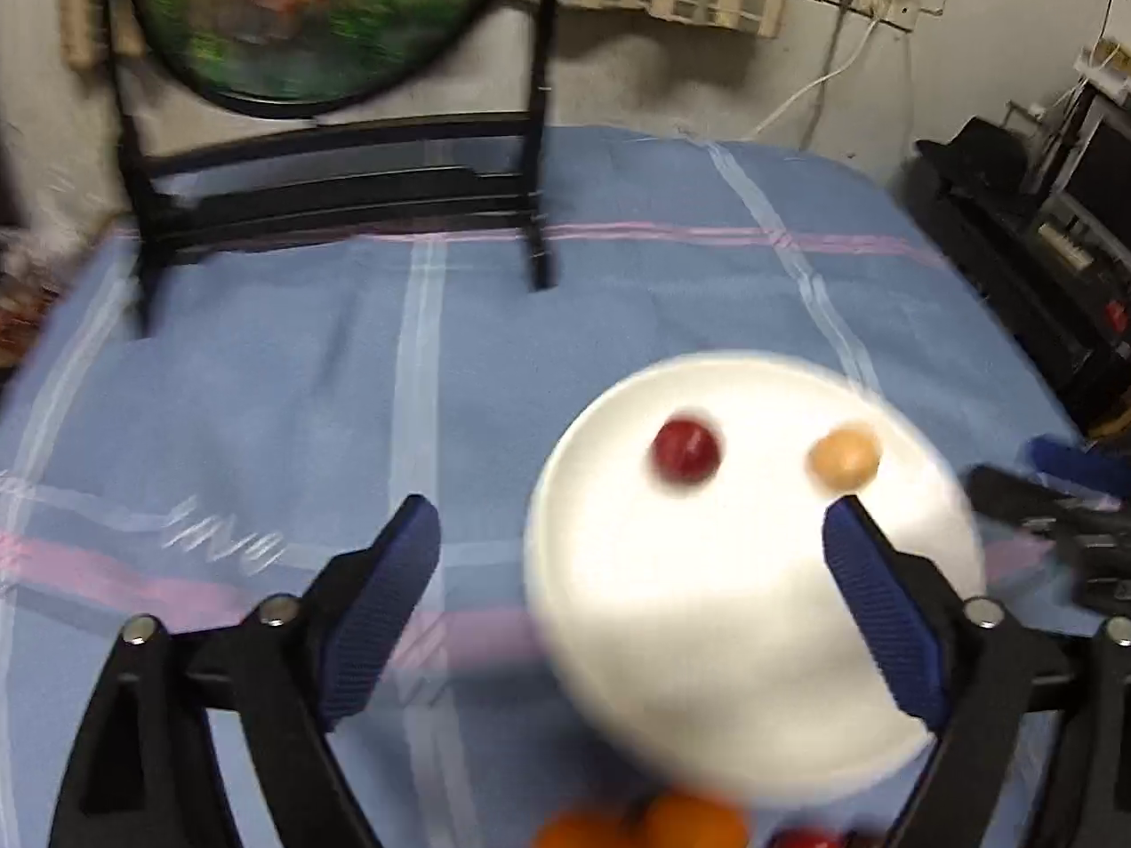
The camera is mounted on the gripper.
Would you mind estimating how wide the small red fruit at (685, 452) is, in centimetres?
Answer: Roughly 3.8 centimeters.
What's farther from the viewpoint: the white plate or the tan round fruit at (846, 459)?
Answer: The tan round fruit.
Where along the depth axis is the small red fruit at (685, 452), counting from the camera, in centimetres?
Answer: Roughly 27.3 centimeters.
